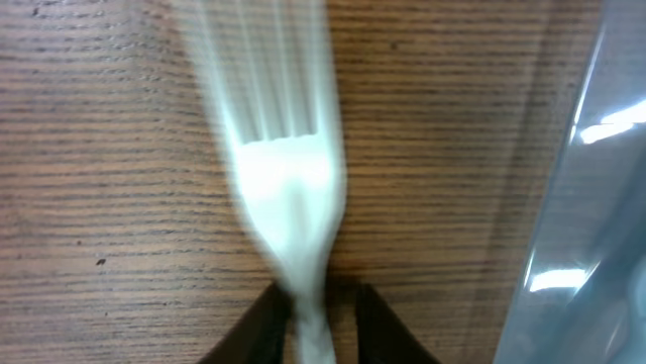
[request] From where this photo was taken, how far away is the spot at (347,313), in centimeters? Digits only.
[reply] 10.1
[request] What's the z-distance of the spot at (610,150) from the camera, in centimeters? Digits only.
[reply] 8.8
[request] What depth would a depth sensor at the camera report for the spot at (596,149), in centimeters? Digits only.
[reply] 8.7
[request] Tell me the distance between the camera and the spot at (57,66). Measure in centimeters. Digits only.
[reply] 7.3
[request] So how far away from us is the spot at (285,238) in this picture, in centimeters? Digits only.
[reply] 8.9
